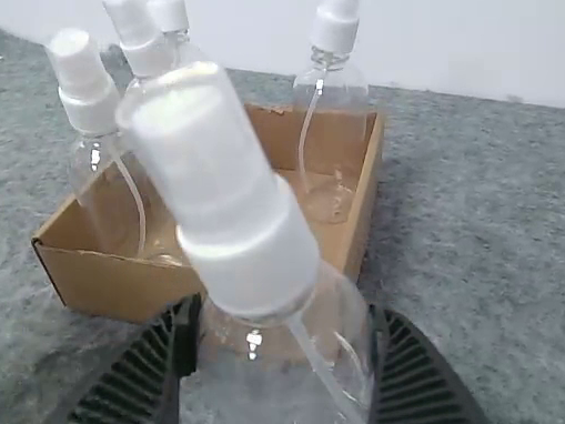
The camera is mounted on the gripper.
The distance from the camera to point (505, 46) is 395 millimetres.
The depth of point (63, 376) is 241 millimetres.
In this image, the depth of point (546, 47) is roughly 384 millimetres.
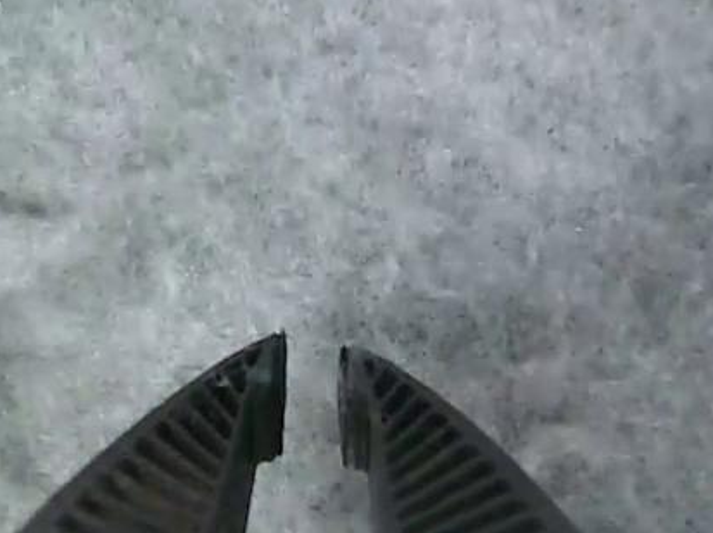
The distance from the camera to point (330, 199) is 152 millimetres.
The depth of point (87, 452) is 148 millimetres.
In this image, the depth of point (439, 178) is roughly 152 millimetres.
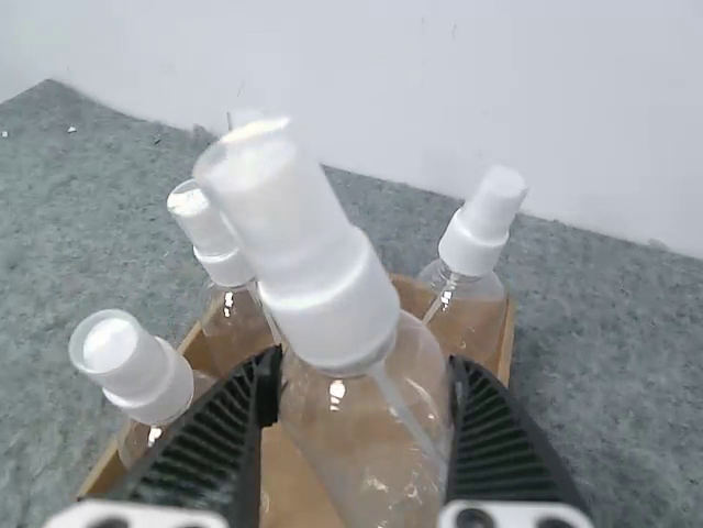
The distance from the camera to point (84, 404) is 278 millimetres.
The depth of point (454, 197) is 406 millimetres.
In this image, the depth of point (448, 120) is roughly 366 millimetres.
